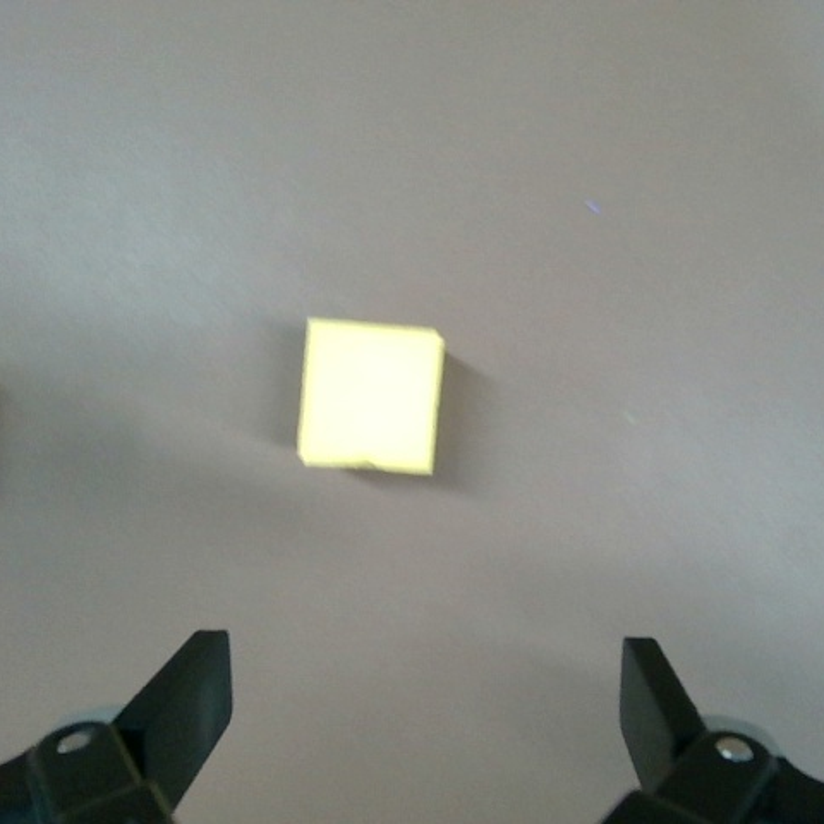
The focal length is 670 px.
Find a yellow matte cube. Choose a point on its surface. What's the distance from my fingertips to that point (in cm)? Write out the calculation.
Where the fingertips would meet: at (427, 670), depth ~ 16.4 cm
Yellow matte cube: at (369, 373), depth ~ 29.9 cm
Forward = object depth - fingertip depth = 29.9 - 16.4 = 13.5 cm
Right of the fingertips ~ -3.4 cm
Down from the fingertips ~ -8.3 cm
Distance = sqrt(forward**2 + right**2 + down**2) = sqrt(13.5**2 + (-3.4)**2 + (-8.3)**2) = 16.2 cm
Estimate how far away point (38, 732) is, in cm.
34.7
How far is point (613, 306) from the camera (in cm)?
36.4
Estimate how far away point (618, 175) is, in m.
0.364
